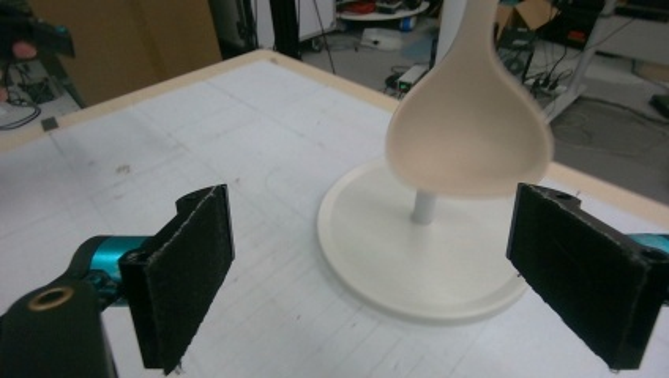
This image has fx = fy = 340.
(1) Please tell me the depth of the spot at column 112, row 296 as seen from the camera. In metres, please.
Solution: Around 0.06m
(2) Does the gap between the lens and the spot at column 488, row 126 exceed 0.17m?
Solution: Yep
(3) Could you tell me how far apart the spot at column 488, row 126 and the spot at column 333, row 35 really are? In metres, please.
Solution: Around 2.92m
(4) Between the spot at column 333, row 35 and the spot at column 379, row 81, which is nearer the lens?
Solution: The spot at column 379, row 81
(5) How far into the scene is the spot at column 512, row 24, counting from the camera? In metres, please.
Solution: Around 2.21m
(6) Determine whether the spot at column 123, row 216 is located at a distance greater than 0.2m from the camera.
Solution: Yep
